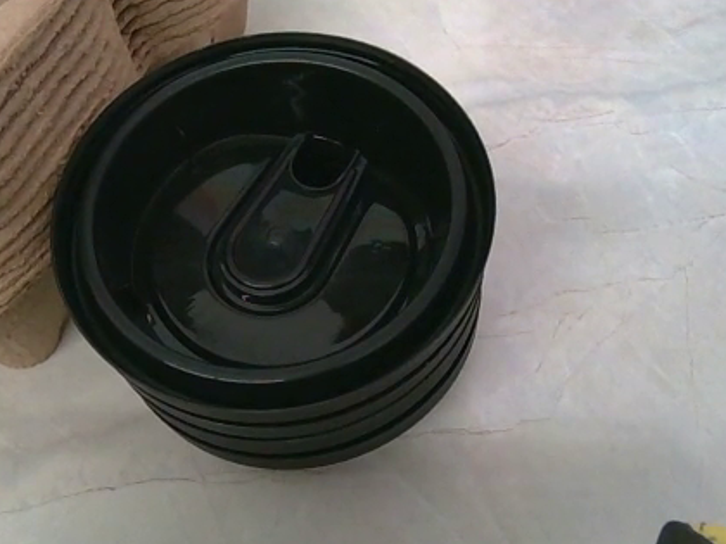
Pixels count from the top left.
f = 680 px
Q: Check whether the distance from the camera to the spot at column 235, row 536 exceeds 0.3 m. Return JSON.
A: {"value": false}
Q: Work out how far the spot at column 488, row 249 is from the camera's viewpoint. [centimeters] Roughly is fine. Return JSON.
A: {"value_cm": 13}
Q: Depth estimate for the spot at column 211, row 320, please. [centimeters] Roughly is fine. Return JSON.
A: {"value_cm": 14}
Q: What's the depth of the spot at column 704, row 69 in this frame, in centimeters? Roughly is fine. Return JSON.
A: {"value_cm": 24}
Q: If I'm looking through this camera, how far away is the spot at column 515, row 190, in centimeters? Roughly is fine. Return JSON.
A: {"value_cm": 21}
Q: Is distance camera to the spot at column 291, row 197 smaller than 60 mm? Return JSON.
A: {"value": false}
